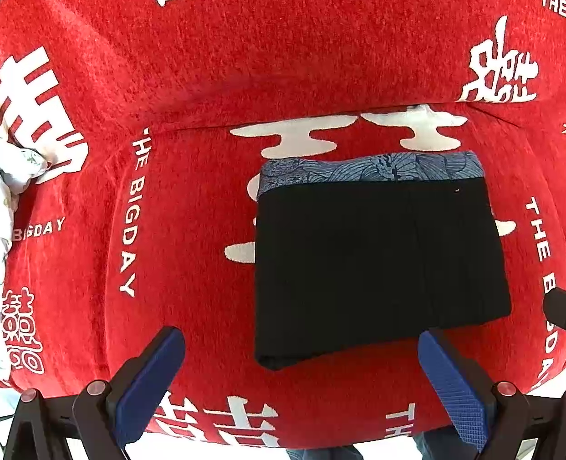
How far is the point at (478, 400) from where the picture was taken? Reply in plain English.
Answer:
Roughly 5.7 cm from the viewpoint.
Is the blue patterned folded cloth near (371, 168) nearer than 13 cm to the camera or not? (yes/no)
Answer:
No.
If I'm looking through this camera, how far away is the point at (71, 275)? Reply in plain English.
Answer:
Around 39.3 cm.
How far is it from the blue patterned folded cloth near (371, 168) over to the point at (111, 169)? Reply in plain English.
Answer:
It comes to 44.7 cm.
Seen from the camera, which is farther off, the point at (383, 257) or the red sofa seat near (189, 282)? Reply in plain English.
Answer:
The red sofa seat near (189, 282), I'd say.
